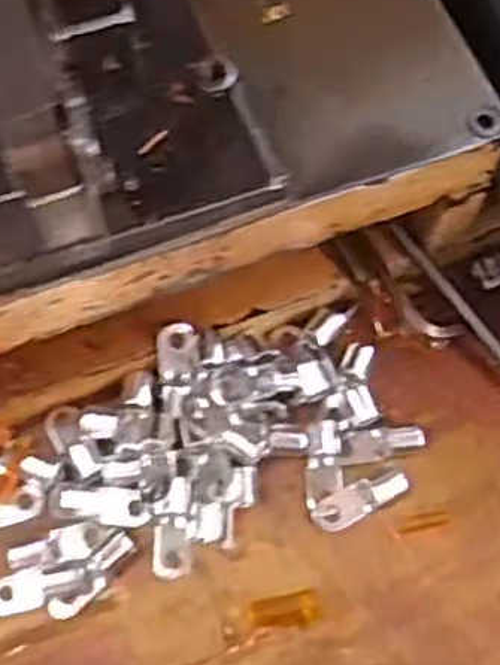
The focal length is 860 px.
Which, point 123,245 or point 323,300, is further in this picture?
point 323,300

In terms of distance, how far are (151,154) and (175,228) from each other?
0.022m

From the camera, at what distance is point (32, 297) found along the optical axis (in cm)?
23.7

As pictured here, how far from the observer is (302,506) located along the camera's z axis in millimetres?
294

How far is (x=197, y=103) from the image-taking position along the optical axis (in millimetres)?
245

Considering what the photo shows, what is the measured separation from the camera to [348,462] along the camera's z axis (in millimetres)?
299

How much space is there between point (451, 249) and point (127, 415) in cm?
13.2

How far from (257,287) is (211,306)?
1.8 cm

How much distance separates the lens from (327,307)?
0.317m

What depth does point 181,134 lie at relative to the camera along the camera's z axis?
0.792 ft

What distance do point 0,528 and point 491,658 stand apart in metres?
0.168

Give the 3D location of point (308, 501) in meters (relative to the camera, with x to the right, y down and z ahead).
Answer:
(0.020, 0.058, 0.295)

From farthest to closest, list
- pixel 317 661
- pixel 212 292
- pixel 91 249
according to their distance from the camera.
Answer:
1. pixel 212 292
2. pixel 317 661
3. pixel 91 249

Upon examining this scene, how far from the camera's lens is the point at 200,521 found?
0.285 meters

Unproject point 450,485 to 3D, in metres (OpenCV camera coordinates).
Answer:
(0.070, 0.054, 0.300)

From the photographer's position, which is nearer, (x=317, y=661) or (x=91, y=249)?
(x=91, y=249)

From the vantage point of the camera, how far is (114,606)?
28.2cm

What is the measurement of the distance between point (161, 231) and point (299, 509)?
0.114 metres

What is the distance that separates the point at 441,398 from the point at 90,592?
140 mm

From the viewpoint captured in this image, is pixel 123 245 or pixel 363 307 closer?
pixel 123 245

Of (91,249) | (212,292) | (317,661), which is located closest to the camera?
(91,249)

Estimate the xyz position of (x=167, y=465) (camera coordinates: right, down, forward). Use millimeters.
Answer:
(-28, 45, 292)

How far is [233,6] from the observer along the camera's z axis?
10.50 inches
